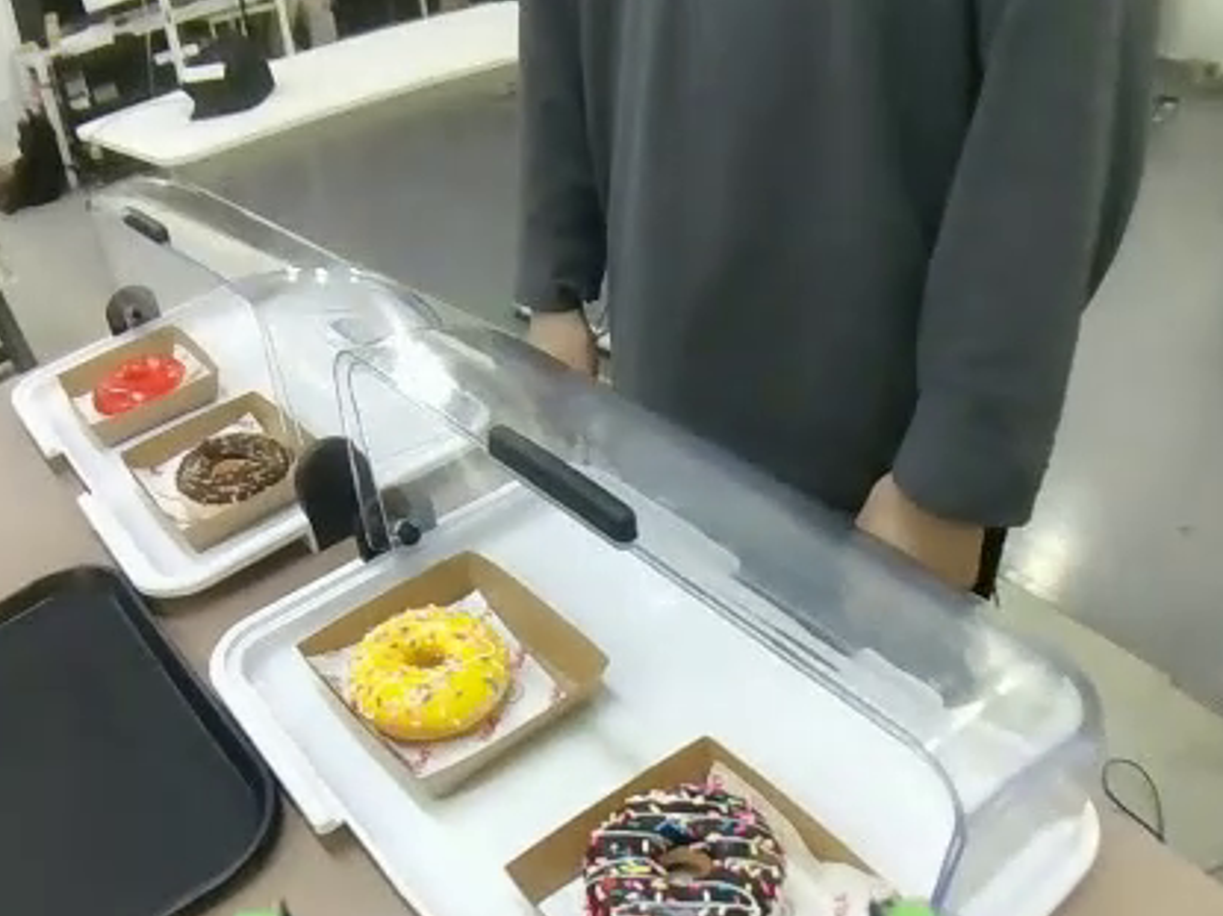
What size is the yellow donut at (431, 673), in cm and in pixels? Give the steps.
Real span ≈ 9.1 cm
Edges: (349, 674), (511, 674)
Span in pixels = 511 - 349 = 162 px
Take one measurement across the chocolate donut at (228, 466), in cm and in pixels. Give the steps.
Real span ≈ 8.4 cm
Edges: (180, 492), (278, 444)
Span in pixels = √((278 - 180)² + (492 - 444)²) = 109 px
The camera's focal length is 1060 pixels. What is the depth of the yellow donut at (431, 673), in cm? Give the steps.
Depth = focal length · real span / span in pixels = 1060 · 9.1 / 162 = 59.5 cm
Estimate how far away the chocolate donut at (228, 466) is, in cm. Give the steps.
Depth = focal length · real span / span in pixels = 1060 · 8.4 / 109 = 81.7 cm
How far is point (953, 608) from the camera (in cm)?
40.1
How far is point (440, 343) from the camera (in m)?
0.574
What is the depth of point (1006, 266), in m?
0.496
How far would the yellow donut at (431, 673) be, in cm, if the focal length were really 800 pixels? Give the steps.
Depth = focal length · real span / span in pixels = 800 · 9.1 / 162 = 44.9 cm
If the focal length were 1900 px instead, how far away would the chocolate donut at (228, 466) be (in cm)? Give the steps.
Depth = focal length · real span / span in pixels = 1900 · 8.4 / 109 = 146.4 cm
